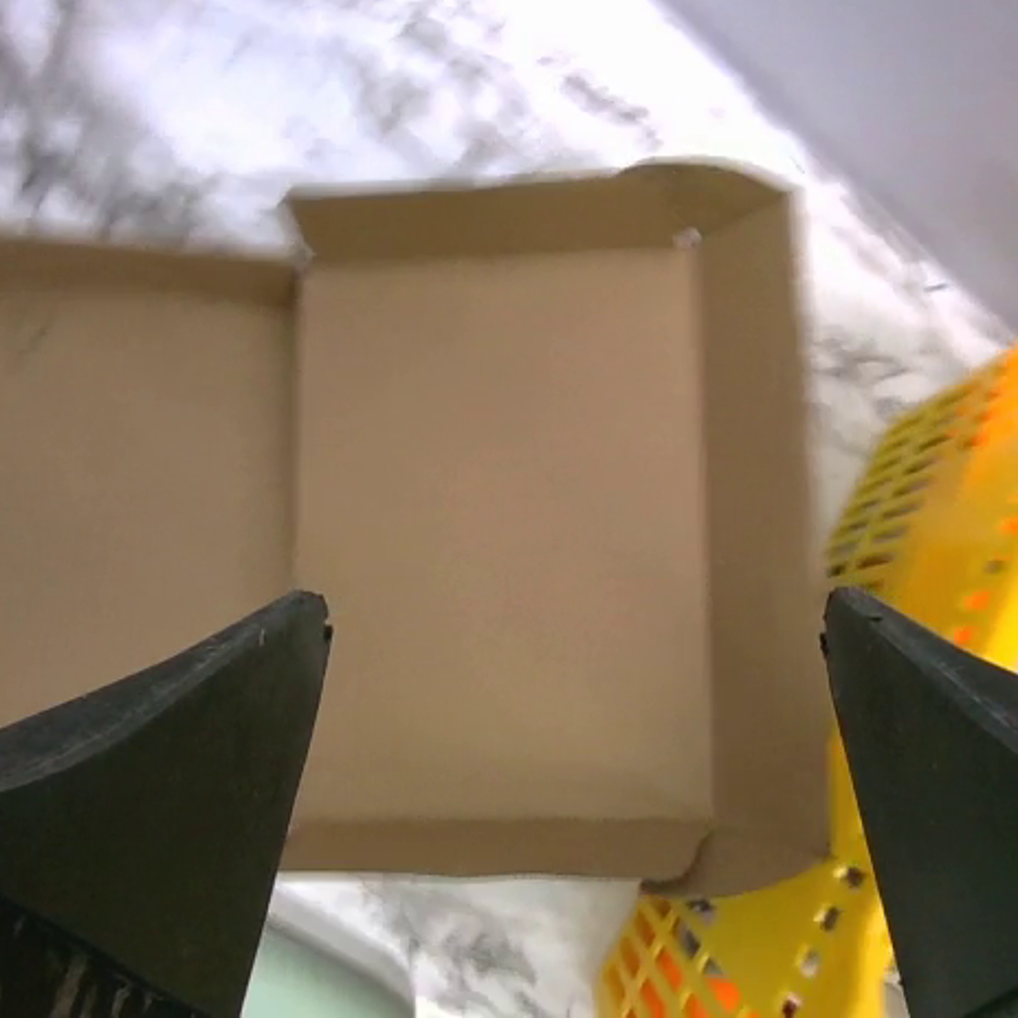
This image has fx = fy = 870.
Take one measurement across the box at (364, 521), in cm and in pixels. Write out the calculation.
Physical size ≈ 26.9 cm
Endpoints: (364, 194), (364, 869)
Size in pixels = 869 - 194 = 675 px
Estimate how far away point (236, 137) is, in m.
0.462
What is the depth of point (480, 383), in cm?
39.0
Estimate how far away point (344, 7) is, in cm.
48.9
